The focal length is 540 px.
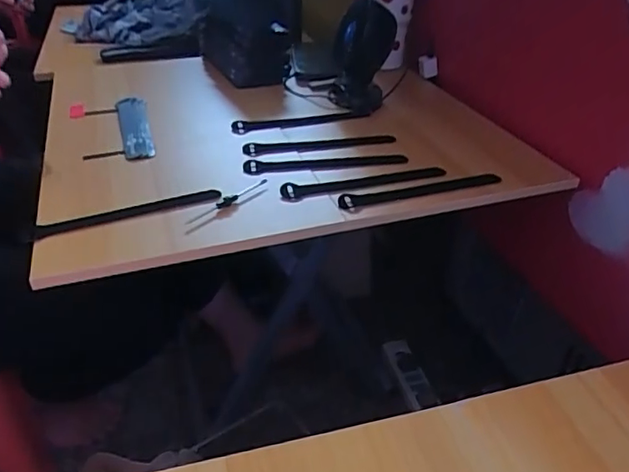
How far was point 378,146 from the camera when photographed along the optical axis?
2.458 feet

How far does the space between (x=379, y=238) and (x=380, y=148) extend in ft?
1.31

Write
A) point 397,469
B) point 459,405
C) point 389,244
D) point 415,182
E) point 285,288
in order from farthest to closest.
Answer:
point 389,244 → point 285,288 → point 415,182 → point 459,405 → point 397,469

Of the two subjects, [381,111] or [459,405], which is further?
[381,111]

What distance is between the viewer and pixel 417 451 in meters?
0.38

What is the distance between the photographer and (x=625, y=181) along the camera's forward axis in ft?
2.26

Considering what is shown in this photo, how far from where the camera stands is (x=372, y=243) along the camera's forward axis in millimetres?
1131

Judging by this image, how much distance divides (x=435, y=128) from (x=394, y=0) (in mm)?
474

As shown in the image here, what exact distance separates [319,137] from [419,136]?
0.508ft

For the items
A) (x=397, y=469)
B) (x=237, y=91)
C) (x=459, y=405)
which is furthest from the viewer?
(x=237, y=91)

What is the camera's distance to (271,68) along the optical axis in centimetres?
101.4

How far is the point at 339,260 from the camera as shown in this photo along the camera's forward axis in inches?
45.26

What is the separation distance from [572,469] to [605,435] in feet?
0.19

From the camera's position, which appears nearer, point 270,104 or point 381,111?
point 381,111

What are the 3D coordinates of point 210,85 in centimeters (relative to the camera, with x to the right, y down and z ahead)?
(-19.7, -28.6, 102.5)

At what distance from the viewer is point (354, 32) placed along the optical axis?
93.0 cm

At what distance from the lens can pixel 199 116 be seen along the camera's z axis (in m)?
1.16

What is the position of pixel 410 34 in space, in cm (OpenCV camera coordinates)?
(21.6, -45.5, 121.8)

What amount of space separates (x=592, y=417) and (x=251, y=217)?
0.36m

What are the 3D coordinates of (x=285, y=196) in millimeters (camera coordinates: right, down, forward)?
(-32, -44, 600)

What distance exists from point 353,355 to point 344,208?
28.82 inches

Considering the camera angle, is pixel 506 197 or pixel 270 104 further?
pixel 270 104

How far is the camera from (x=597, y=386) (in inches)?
17.62
